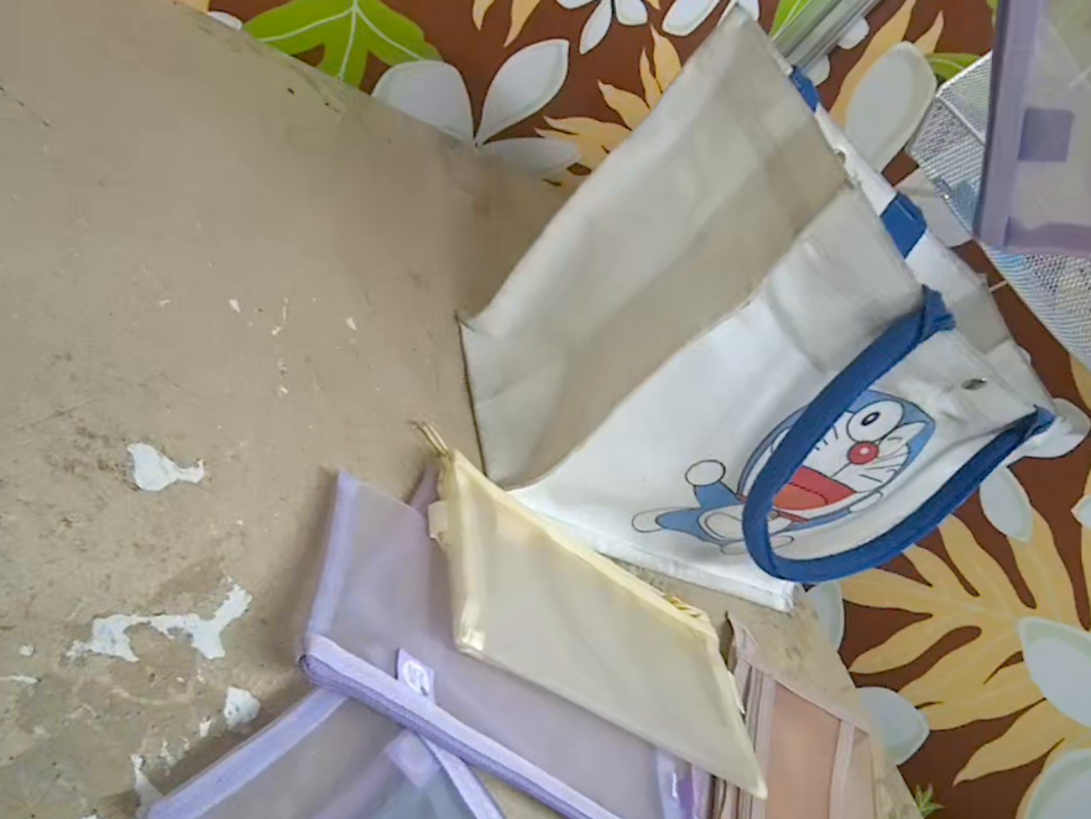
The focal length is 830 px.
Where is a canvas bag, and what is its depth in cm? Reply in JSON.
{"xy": [752, 390], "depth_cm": 43.8}
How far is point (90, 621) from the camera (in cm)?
28.3
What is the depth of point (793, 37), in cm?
78.0
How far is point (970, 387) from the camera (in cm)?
44.6
